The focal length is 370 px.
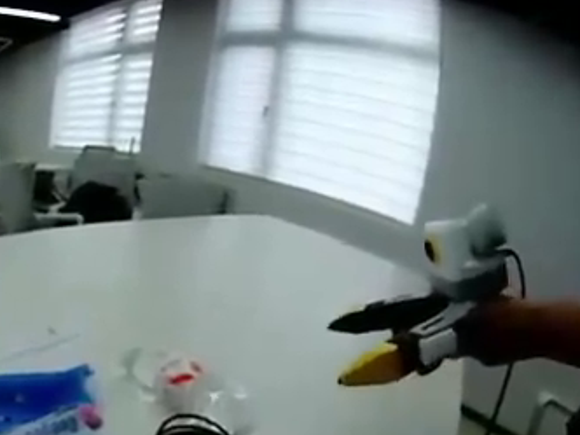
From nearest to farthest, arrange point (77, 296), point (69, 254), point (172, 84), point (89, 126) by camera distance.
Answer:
point (77, 296) < point (69, 254) < point (172, 84) < point (89, 126)

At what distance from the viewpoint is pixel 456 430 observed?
495 mm

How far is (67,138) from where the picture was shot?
4.04m

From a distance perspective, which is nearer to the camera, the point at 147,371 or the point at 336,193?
the point at 147,371

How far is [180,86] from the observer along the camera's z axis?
319.0 centimetres

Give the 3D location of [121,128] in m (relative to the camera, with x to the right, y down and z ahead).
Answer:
(-1.682, -1.023, 3.589)

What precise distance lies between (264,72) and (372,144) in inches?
40.13

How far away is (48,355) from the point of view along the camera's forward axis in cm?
41.0

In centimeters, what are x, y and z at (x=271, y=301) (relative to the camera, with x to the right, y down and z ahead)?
(-4.0, 18.5, 80.9)

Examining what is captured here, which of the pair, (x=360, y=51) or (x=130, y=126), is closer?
(x=360, y=51)

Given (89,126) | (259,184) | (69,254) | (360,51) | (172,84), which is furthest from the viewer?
(89,126)

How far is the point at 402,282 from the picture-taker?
4.333 feet

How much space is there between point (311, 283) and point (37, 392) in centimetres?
78.2

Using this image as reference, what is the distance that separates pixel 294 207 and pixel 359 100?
91.5 centimetres

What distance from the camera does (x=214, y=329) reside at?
2.019 feet

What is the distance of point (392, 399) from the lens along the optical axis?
0.54m

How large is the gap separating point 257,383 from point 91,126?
419.3 centimetres

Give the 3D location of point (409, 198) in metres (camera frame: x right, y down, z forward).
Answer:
(0.783, -0.160, 2.348)

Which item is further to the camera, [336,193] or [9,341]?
[336,193]

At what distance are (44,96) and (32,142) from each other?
718 mm

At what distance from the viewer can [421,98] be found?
228.2 cm

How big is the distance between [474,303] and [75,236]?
1024mm

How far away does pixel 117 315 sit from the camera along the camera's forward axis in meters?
0.57
